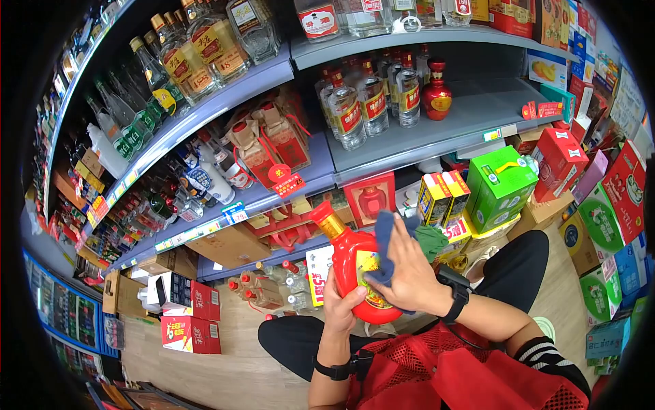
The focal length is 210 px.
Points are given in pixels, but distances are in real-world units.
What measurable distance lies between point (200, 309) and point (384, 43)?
1.308 meters

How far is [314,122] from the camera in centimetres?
77.7

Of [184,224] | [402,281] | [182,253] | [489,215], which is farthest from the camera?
[182,253]

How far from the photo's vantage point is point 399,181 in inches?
35.72

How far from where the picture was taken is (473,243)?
0.746m

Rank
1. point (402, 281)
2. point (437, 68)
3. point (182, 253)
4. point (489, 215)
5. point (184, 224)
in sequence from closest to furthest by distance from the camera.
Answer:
point (402, 281), point (437, 68), point (489, 215), point (184, 224), point (182, 253)

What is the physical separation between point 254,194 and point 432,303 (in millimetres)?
599

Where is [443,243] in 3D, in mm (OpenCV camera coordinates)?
(333, 117, 624)

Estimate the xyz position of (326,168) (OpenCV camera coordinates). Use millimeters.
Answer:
(-43, -114, 624)

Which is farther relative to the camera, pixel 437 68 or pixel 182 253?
pixel 182 253

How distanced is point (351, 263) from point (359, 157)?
0.405 metres

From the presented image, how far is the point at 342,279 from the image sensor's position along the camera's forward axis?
0.304 metres

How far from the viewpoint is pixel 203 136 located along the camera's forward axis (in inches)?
19.20

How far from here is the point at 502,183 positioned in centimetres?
50.8

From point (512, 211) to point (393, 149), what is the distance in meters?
0.527

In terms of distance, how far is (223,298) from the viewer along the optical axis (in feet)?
3.286

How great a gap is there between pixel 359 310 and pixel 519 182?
2.013ft

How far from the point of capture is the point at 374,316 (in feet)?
0.989

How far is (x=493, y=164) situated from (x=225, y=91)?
781mm

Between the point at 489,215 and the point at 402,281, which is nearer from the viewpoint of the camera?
the point at 402,281

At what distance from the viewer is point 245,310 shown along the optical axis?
0.965m

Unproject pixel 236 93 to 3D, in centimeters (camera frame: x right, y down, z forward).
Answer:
(-21.5, -23.0, 34.7)

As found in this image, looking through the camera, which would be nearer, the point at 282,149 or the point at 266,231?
the point at 282,149
